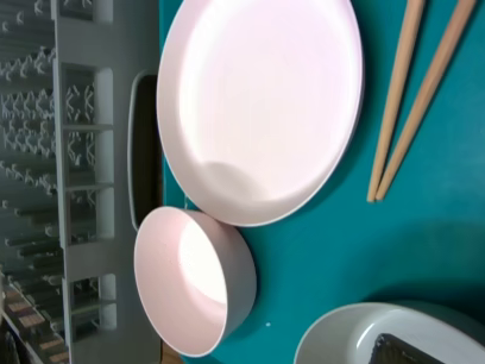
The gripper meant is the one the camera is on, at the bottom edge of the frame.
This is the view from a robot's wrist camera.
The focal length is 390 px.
- State whether the chopstick near [460, 17] appears left or right of the gripper.
A: left B: right
- B
- From the wrist camera's point of view, how high or low is the chopstick near [460, 17] relative to the gripper's aim?
A: up 0.080 metres B: down 0.080 metres
- A
- How much must you move, and which ways, to put your fingers on the white plate near [262, 73]?
A: left 0.049 metres, up 0.047 metres, forward 0.219 metres B: right 0.049 metres, up 0.047 metres, forward 0.219 metres C: left 0.049 metres, down 0.047 metres, forward 0.219 metres D: right 0.049 metres, down 0.047 metres, forward 0.219 metres
- B
- Work out how far the chopstick near [460, 17] is from the camera's viewpoint.
A: 0.177 metres B: 0.091 metres C: 0.046 metres
- A
